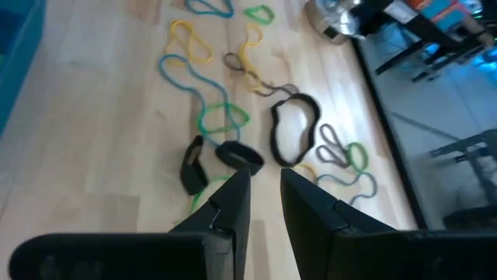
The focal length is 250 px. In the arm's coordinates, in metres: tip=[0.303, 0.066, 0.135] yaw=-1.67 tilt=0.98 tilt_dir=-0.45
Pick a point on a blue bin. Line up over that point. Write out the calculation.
Blue bin: at (26, 34)
Where the gripper would land: (179, 236)
Error right in the picture: about -0.147 m
Error up in the picture: about 0.120 m
Picture right, in the arm's axes = (cos(yaw), sin(yaw)) = (cos(-1.67), sin(-1.67)) = (-0.099, -0.995)
Picture up, in the arm's axes = (-sin(yaw), cos(yaw)) = (0.995, -0.099)
Move = error right * picture right + error up * picture up = -0.147 * (-0.099, -0.995) + 0.120 * (0.995, -0.099) = (0.134, 0.134) m
Goal = tip + move = (0.303, 0.066) + (0.134, 0.134) = (0.437, 0.200) m
Distance to move = sqrt(0.134^2 + 0.134^2) = 0.190 m
Lined up to begin with (within 0.02 m)? 0.190 >= 0.02, so no
